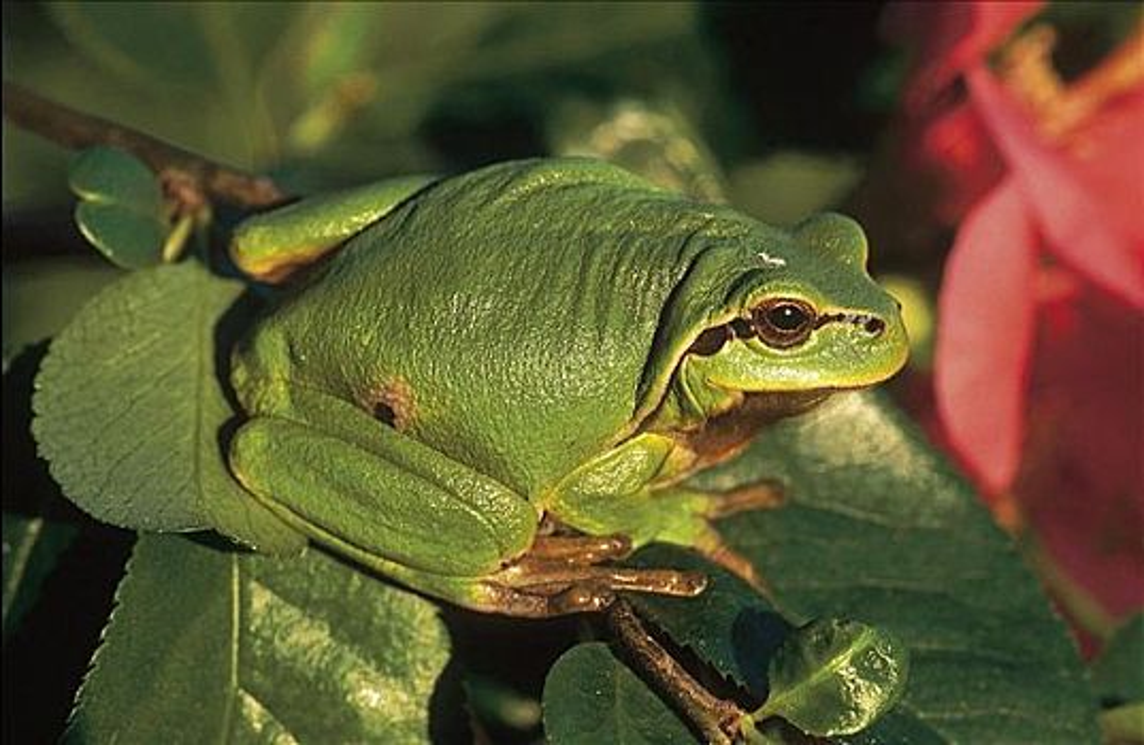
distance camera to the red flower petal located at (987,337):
0.22 m
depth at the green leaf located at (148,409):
0.19 m
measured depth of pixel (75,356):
0.19 m
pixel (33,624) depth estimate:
0.20 m
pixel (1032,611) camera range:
0.20 m
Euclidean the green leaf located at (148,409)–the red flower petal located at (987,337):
0.07 m
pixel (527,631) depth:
0.19 m
